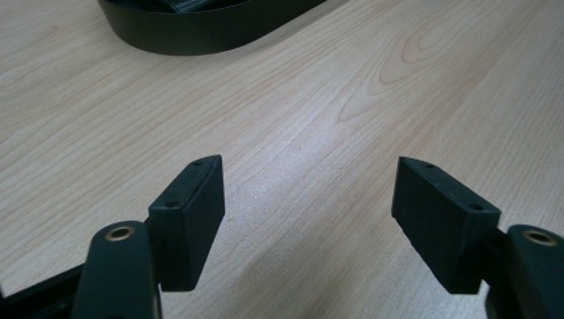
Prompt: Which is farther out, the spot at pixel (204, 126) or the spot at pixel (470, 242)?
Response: The spot at pixel (204, 126).

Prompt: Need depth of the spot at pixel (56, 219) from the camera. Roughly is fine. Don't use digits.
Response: Thirteen centimetres.

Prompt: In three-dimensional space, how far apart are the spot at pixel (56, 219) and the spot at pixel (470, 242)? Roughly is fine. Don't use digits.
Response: Seventeen centimetres.

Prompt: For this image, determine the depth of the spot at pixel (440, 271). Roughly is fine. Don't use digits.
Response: Eight centimetres.

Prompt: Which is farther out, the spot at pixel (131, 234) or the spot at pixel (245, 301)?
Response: The spot at pixel (245, 301).

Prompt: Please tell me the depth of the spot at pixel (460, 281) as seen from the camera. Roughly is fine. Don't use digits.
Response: Seven centimetres.

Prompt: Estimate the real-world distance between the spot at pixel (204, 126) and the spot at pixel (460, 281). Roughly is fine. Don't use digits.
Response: Fourteen centimetres.

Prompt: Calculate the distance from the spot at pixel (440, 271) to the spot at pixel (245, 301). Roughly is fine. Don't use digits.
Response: Seven centimetres.

